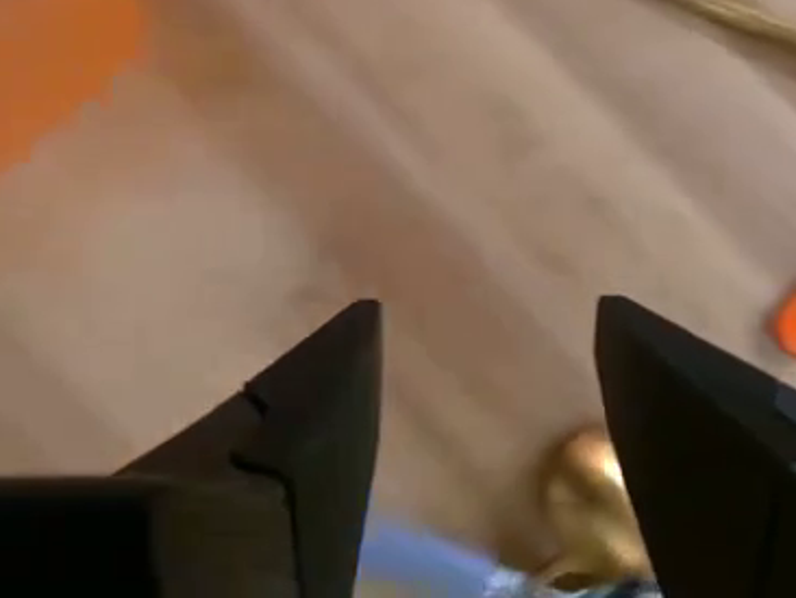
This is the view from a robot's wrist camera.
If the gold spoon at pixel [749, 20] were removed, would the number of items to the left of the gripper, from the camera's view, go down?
No
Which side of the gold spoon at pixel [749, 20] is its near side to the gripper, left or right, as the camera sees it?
Left
